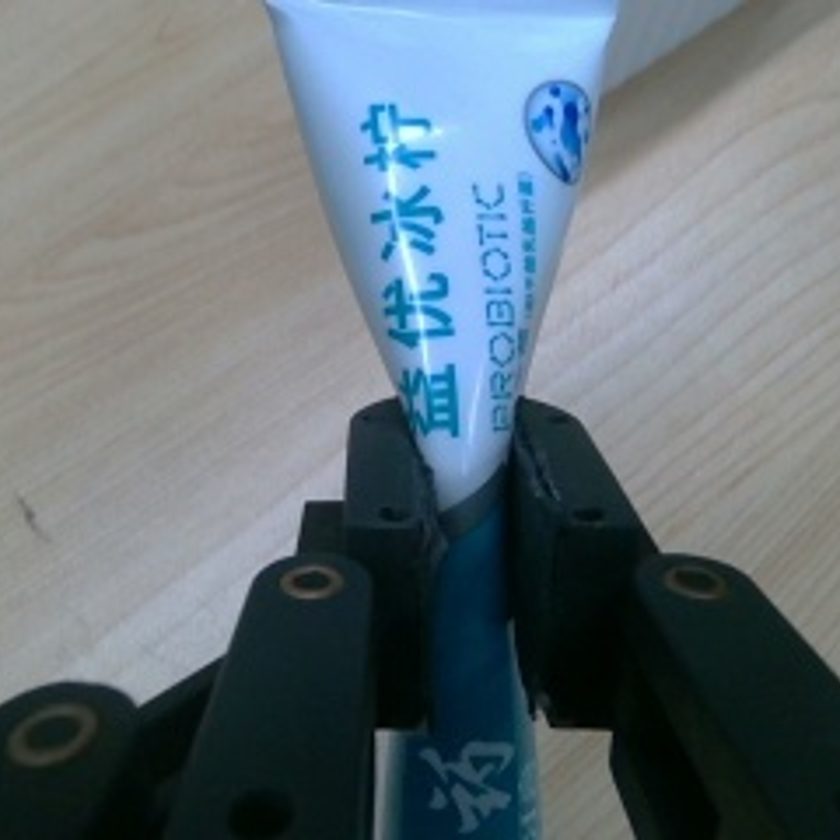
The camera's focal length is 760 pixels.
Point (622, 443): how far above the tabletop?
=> around 0mm
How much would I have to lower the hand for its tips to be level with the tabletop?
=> around 102mm
